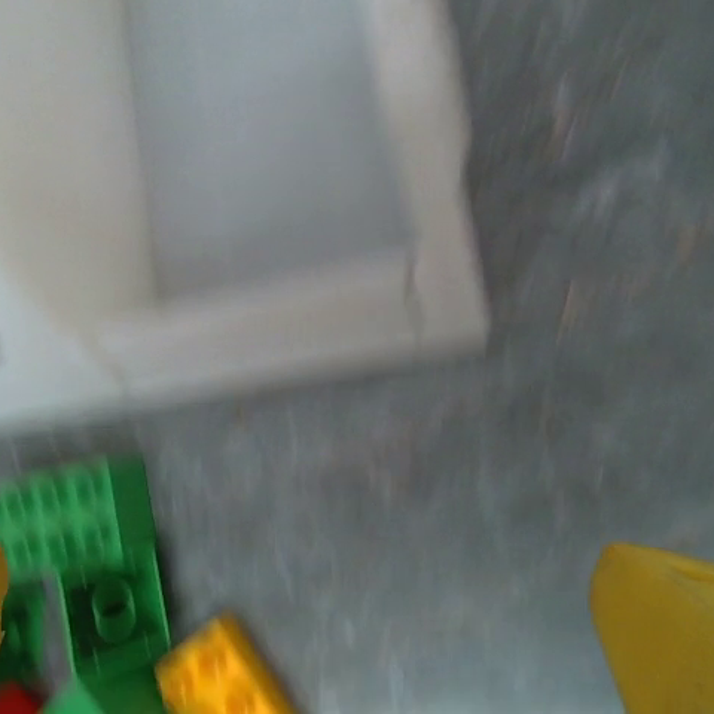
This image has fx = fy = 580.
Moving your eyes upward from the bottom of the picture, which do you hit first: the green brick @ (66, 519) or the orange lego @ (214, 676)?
the orange lego
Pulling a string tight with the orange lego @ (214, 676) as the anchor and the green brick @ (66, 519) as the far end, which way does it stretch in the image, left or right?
left
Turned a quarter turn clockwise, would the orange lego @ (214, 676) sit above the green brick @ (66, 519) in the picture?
no
